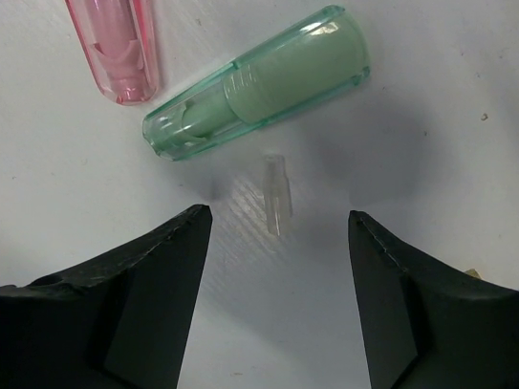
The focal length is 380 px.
end effector approach distance the green marker seen at (262, 81) - 21 millimeters
the pink marker seen at (105, 19) sideways correction - 53 millimeters left
end effector approach distance the pink marker seen at (105, 19) - 30 millimeters
